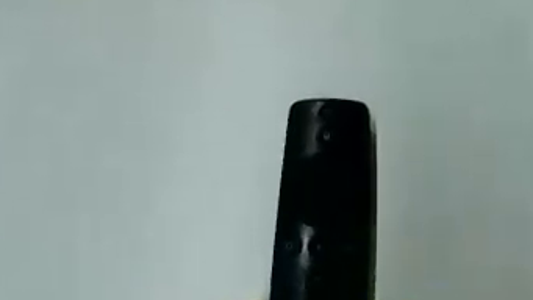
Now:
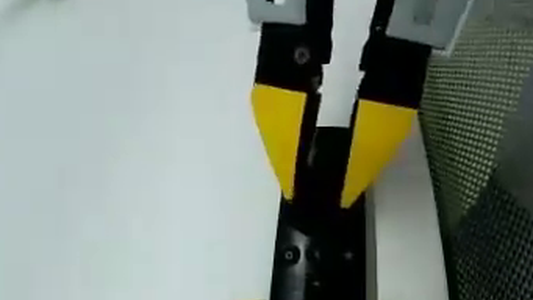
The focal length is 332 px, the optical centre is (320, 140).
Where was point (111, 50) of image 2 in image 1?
[367, 6]
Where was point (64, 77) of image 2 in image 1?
[300, 35]
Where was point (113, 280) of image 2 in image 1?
out of view
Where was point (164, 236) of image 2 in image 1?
out of view
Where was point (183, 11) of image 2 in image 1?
out of view
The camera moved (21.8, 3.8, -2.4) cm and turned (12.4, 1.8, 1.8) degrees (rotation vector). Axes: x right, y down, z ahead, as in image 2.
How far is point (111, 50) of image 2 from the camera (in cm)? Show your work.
Same point in image 1: (367, 6)
Lens distortion: too large to triangulate
Depth by eye ≈ 25.6 cm
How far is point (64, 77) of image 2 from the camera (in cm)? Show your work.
Same point in image 1: (300, 35)
Lens distortion: too large to triangulate
Depth by eye ≈ 23.7 cm
